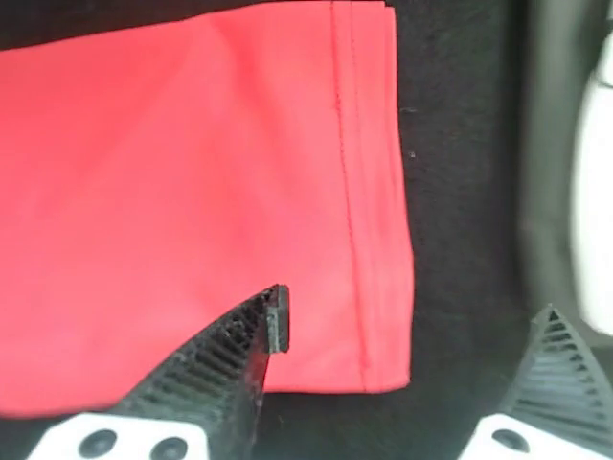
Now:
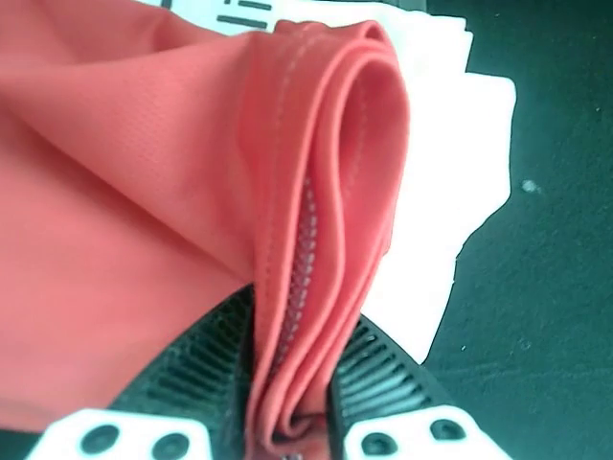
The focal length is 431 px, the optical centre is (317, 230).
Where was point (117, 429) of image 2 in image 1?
on the gripper
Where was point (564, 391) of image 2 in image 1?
out of view
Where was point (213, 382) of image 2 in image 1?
on the gripper
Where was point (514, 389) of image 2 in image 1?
out of view
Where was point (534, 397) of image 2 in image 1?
out of view
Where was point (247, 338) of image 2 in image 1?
on the gripper
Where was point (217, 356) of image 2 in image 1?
on the gripper
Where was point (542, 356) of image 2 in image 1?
out of view
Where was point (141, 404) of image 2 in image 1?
on the gripper
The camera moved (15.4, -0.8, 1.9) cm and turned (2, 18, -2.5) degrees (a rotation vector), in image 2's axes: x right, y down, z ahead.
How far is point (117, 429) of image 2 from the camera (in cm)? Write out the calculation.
In image 1: it moves with the camera, so can't triangulate
Estimated depth ≈ 7.4 cm
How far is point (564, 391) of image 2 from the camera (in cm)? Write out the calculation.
In image 1: out of view, so can't triangulate
Estimated depth ≈ 23.8 cm
